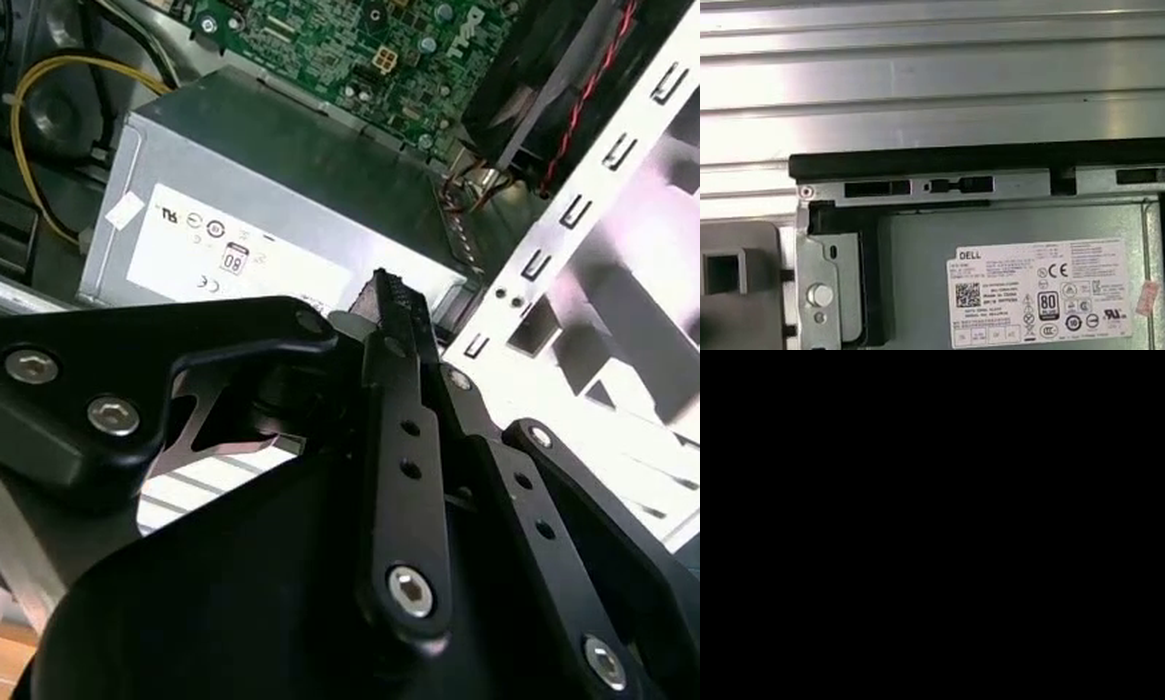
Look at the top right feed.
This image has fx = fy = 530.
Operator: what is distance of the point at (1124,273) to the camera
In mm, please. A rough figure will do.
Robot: 222
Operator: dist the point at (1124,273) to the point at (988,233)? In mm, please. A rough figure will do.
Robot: 61
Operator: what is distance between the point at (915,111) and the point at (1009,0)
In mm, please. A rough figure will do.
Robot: 109
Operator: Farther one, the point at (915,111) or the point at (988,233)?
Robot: point at (915,111)
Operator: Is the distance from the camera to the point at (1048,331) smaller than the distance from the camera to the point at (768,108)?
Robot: yes
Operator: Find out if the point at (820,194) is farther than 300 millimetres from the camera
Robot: no
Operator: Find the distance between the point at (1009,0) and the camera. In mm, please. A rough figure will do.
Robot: 408
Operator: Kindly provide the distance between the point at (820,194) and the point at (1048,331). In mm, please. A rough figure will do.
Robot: 111
